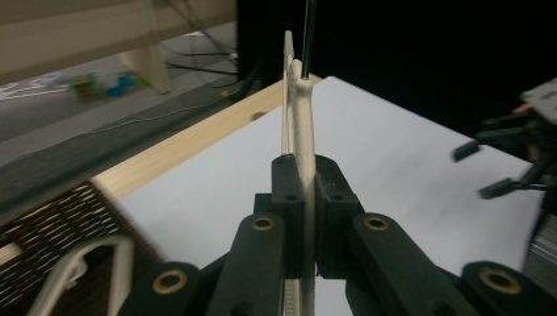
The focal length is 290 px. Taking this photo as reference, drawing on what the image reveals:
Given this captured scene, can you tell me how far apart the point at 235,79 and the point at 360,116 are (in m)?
1.475

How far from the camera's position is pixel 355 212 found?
7.6 cm

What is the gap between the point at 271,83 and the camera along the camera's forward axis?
63.31 inches

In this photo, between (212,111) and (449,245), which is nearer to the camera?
(449,245)

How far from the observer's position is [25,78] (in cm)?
126.6

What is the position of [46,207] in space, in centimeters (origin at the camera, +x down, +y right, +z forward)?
(5.2, -24.7, 30.0)

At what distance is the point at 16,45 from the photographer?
1181mm

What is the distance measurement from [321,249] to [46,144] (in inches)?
71.45

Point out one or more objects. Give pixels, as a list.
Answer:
- dark wire hook (309,29)

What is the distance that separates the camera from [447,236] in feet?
1.406

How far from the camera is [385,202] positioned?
0.468 metres

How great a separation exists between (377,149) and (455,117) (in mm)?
592

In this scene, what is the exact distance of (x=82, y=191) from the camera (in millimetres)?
321

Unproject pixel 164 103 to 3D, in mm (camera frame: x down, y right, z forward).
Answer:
(-332, -692, 1729)

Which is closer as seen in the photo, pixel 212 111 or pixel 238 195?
pixel 238 195

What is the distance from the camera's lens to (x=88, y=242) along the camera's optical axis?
351 mm

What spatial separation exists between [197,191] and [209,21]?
1.531m

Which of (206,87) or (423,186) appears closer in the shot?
(423,186)
